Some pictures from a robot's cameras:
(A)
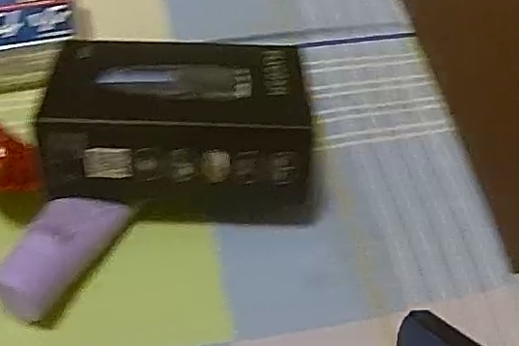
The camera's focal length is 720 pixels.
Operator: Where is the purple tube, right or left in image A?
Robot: left
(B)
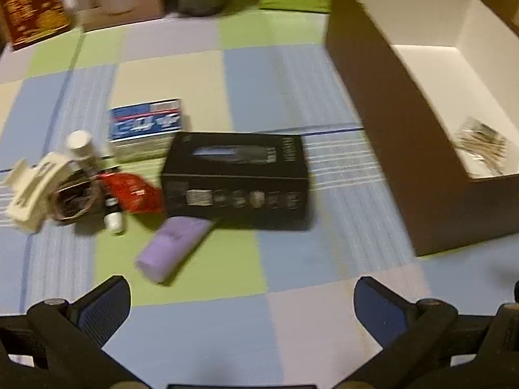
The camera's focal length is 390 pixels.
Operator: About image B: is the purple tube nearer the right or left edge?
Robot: left
